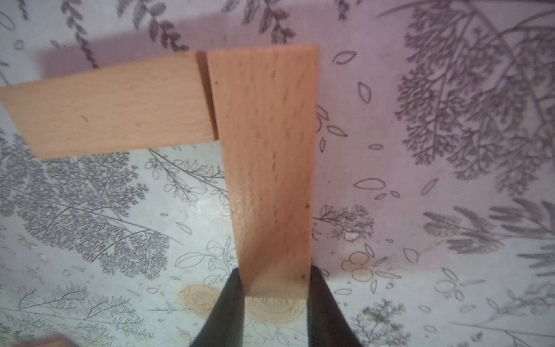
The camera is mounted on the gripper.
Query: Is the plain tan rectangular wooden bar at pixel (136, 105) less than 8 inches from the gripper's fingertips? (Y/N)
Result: Y
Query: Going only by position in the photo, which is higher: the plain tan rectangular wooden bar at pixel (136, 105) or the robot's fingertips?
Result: the plain tan rectangular wooden bar at pixel (136, 105)
